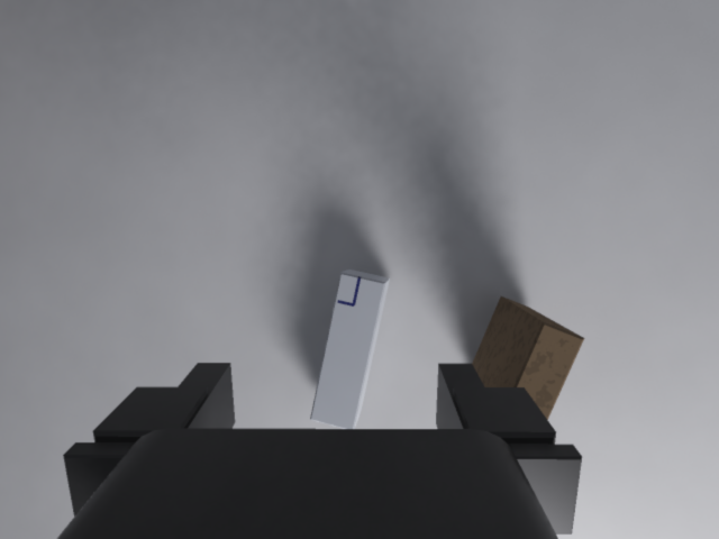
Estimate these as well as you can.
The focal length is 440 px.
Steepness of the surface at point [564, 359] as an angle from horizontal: 0°
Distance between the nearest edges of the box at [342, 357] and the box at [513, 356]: 5.3 centimeters
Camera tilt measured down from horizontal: 82°
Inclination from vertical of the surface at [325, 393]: 90°
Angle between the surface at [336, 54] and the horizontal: 0°
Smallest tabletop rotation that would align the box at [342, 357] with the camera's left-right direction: 78°
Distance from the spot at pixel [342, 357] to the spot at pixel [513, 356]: 8.4 centimeters
